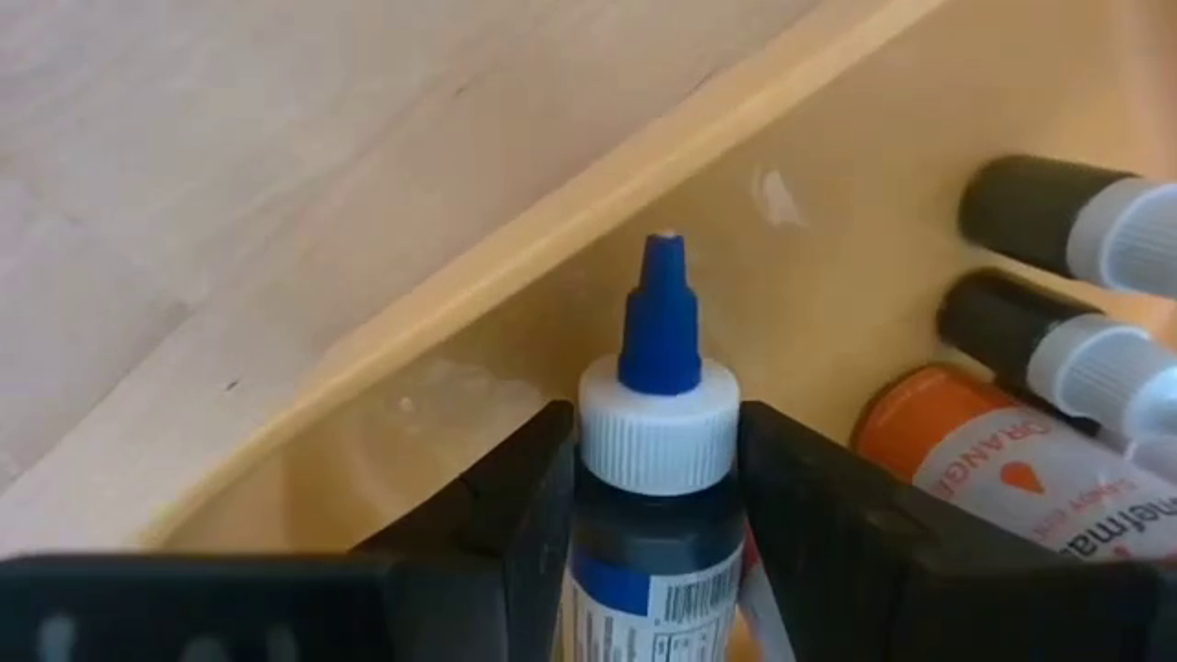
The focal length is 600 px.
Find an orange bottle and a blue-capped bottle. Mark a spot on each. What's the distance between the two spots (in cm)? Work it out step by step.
Orange bottle: at (970, 444), depth ≈ 11.4 cm
Blue-capped bottle: at (659, 513), depth ≈ 9.1 cm
Difference across the image ≈ 6.2 cm
Depth difference = 11.4 - 9.1 = 2.3 cm
Distance = √(difference across the image² + depth difference²) = √(6.2² + 2.3²) = 6.6 cm
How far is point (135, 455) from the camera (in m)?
0.114
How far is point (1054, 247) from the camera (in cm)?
10.5
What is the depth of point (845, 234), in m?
0.120
